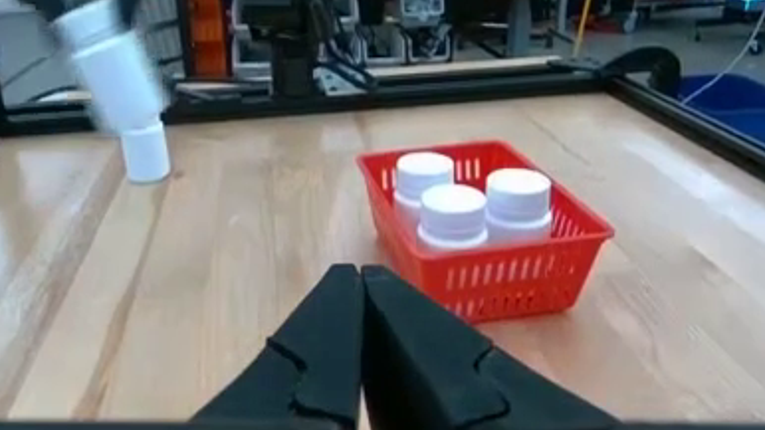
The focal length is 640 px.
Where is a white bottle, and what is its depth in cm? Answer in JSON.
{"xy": [454, 203], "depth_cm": 35.5}
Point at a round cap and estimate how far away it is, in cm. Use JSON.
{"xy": [520, 187], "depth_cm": 36.4}
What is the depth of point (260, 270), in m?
0.442
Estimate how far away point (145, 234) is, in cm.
50.3
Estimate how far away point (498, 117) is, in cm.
69.0
